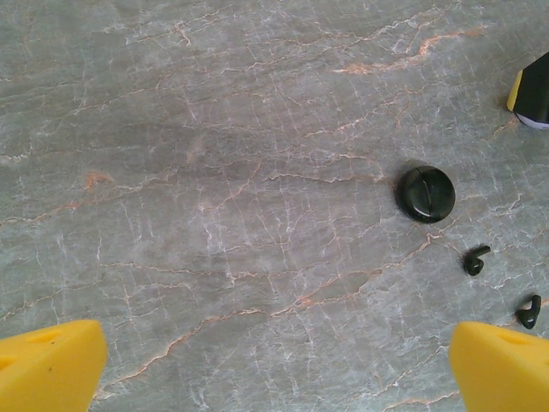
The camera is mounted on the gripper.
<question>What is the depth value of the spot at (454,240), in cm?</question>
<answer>Somewhere near 30.2 cm.</answer>
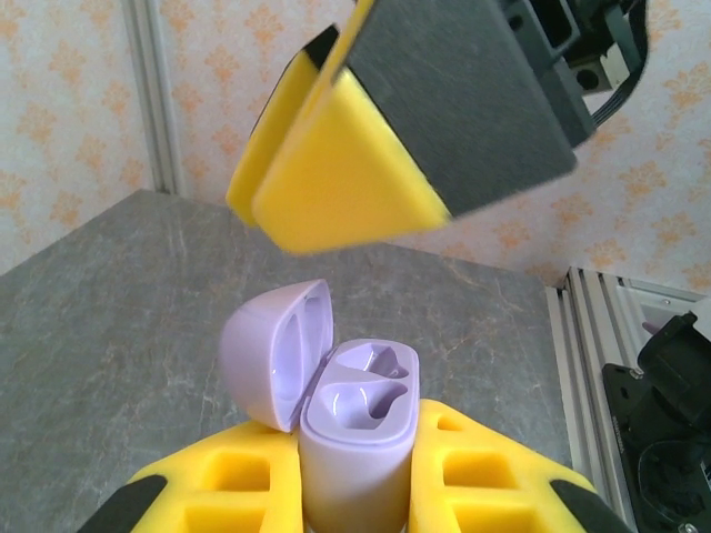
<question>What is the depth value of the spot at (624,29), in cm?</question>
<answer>Somewhere near 10.6 cm.</answer>
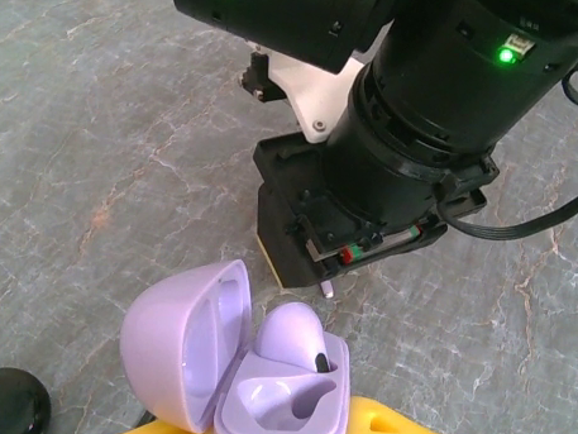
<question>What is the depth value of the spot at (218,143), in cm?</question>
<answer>Somewhere near 37.5 cm.</answer>
